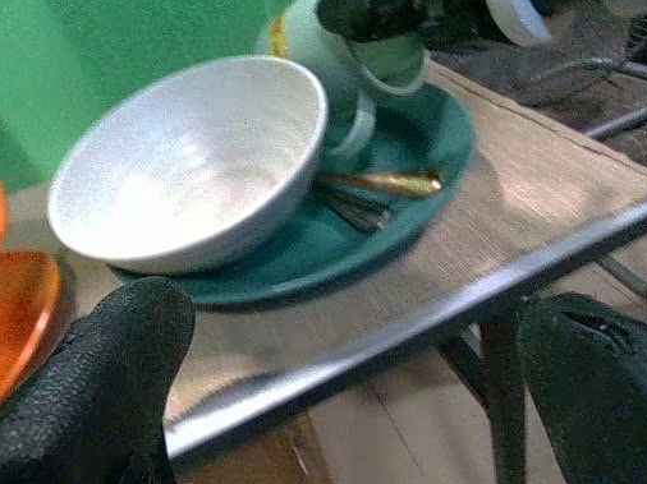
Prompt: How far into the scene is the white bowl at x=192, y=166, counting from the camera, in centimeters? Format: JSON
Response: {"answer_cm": 32.1}

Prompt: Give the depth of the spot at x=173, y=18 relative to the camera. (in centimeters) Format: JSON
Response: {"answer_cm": 42.0}

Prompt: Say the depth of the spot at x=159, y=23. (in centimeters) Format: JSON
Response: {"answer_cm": 41.8}

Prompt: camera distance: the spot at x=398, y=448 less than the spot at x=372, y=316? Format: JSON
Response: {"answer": false}

